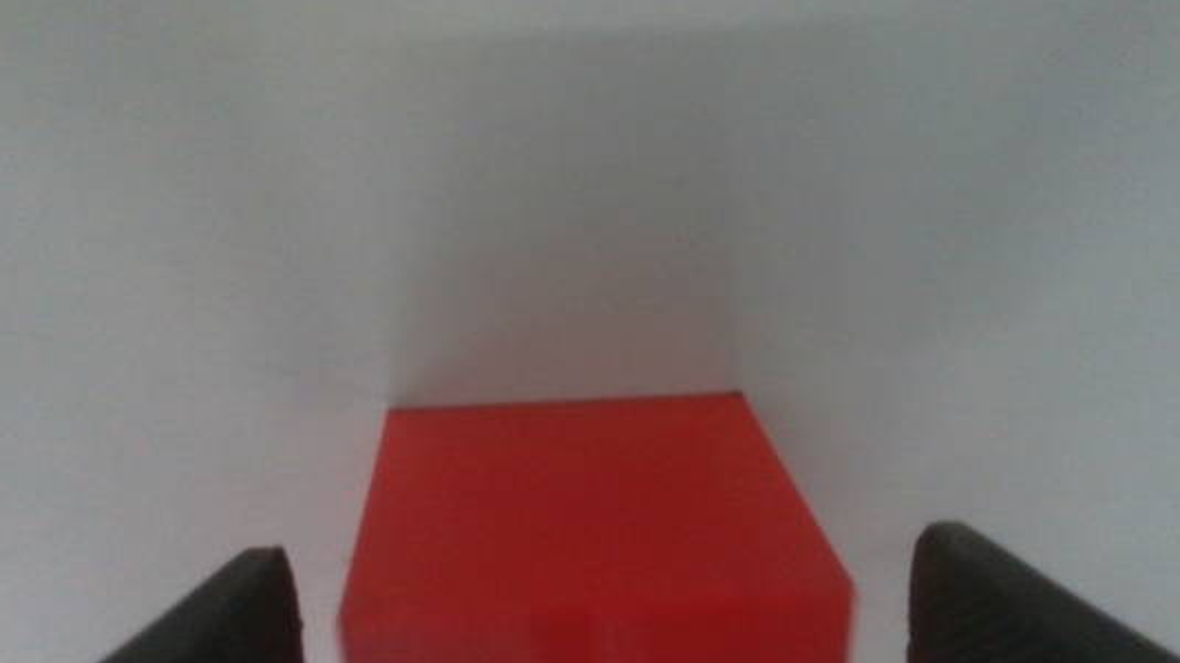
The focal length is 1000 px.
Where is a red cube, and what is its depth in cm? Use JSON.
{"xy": [599, 593], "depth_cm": 10.6}
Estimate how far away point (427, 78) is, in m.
0.126
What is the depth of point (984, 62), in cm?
13.3
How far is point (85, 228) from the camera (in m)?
0.129
